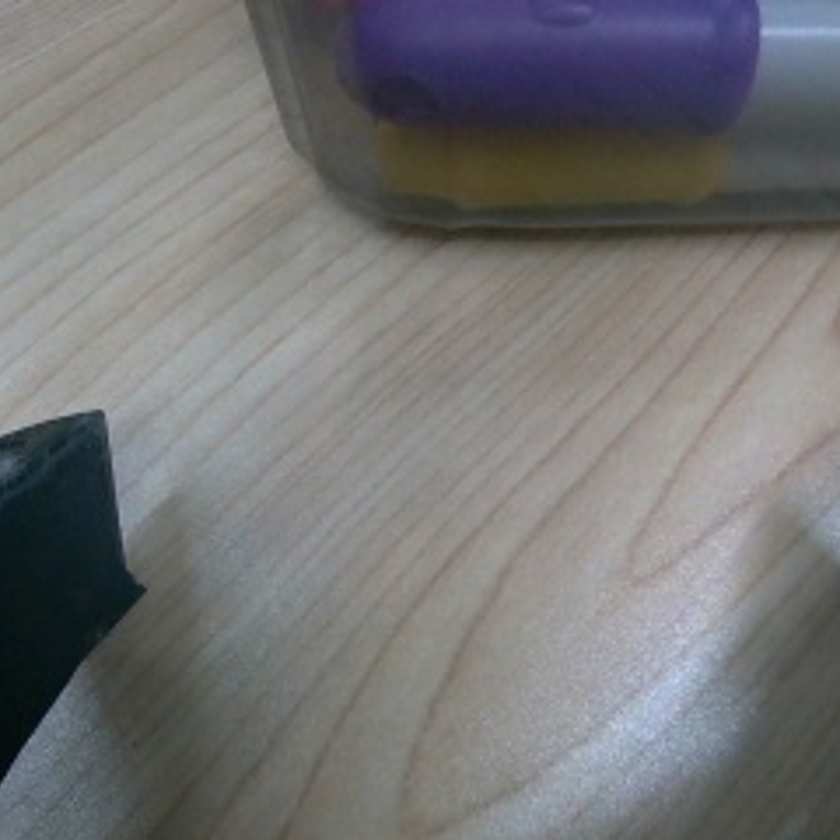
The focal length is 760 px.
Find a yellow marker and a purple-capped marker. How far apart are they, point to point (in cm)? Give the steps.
Yellow marker: at (474, 166), depth ≈ 10.5 cm
Purple-capped marker: at (460, 61), depth ≈ 8.6 cm
Difference in the image plane ≈ 0.7 cm
Depth difference = 10.5 − 8.6 = 1.9 cm
Distance = √(difference in the image plane² + depth difference²) = √(0.7² + 1.9²) = 2.0 cm
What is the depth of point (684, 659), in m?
0.094
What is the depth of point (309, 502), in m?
0.102
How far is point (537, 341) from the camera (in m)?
0.113
